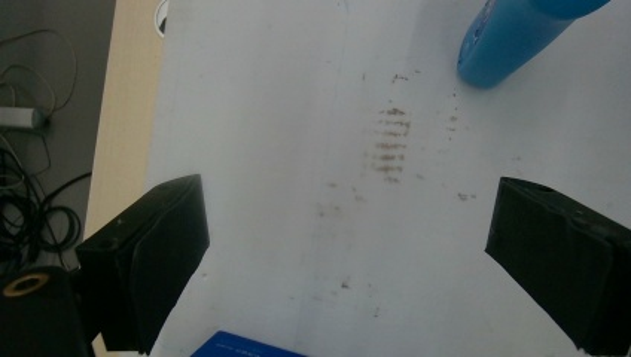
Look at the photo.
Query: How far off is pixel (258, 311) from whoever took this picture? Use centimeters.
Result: 34.4 centimeters
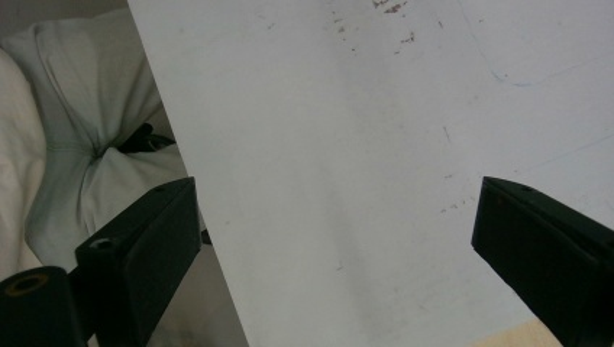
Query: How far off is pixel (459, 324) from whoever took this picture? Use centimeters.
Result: 27.3 centimeters
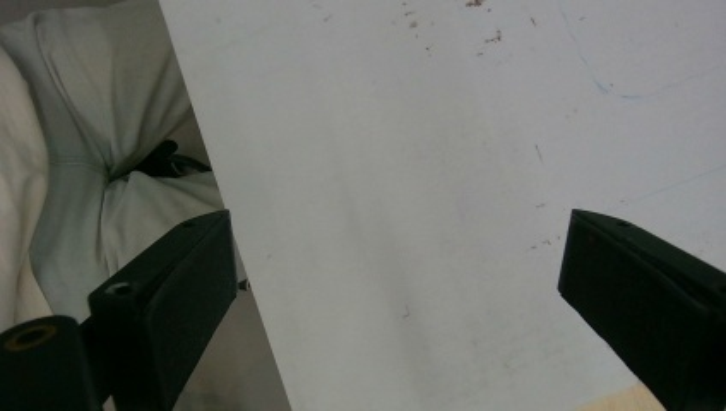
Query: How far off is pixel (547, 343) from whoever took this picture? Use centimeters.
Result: 26.6 centimeters
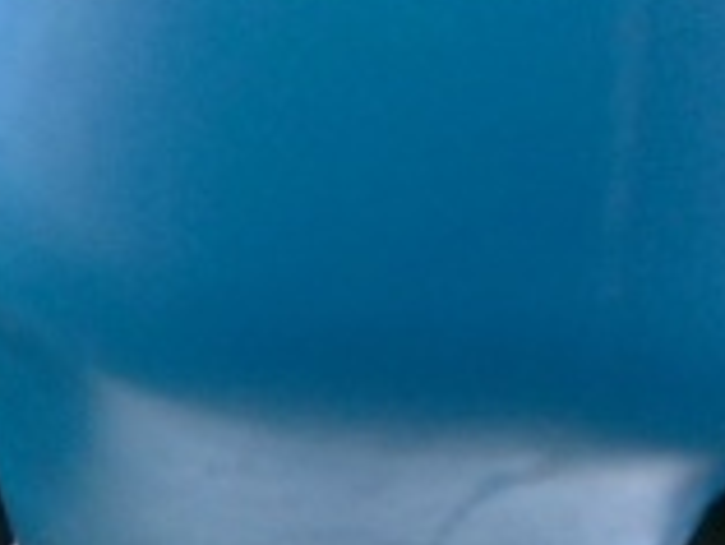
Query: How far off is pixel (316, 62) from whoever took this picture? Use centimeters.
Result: 4.0 centimeters
